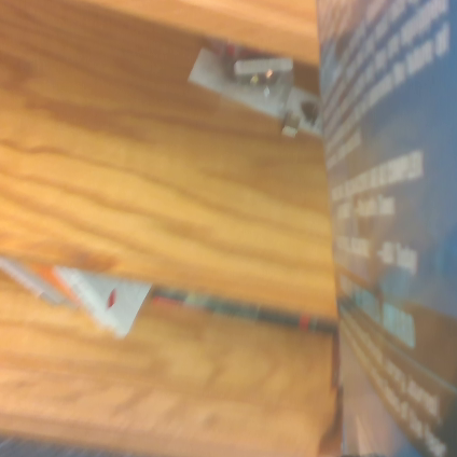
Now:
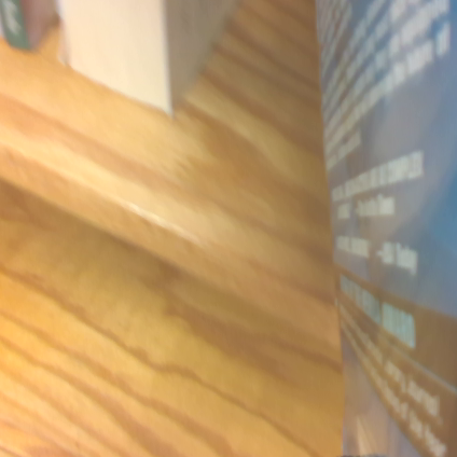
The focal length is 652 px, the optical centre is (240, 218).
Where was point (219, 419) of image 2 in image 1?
[92, 181]
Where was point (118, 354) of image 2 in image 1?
out of view
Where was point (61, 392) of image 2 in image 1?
out of view
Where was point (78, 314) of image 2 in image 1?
out of view
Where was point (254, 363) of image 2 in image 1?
[114, 134]
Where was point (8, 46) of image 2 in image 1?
out of view
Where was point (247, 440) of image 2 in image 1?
[119, 192]
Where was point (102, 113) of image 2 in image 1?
out of view
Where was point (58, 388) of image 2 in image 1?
out of view
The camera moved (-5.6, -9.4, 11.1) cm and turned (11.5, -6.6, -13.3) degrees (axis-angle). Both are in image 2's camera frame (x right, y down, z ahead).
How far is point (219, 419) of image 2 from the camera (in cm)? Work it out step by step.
In image 1: (92, 181)
Lens distortion: small
Without the rotation = (92, 181) rotated by (-11.5, 6.6, 13.3) degrees = (166, 287)
Shift in y = 287 - 419 = -132 px
Pixels from centre = 287 - 218 = 69 px
Depth = (focal length × move down - pixels from centre × move ahead) / shift = (652 × (-9.4) - 69 × 11.1) / (-132) = (-6128.8 - 765.9) / (-132) = -6894.7 / (-132) = 52.2 cm
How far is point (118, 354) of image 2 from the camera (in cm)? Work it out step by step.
In image 1: out of view, so can't triangulate
Depth by eye ≈ 53.1 cm
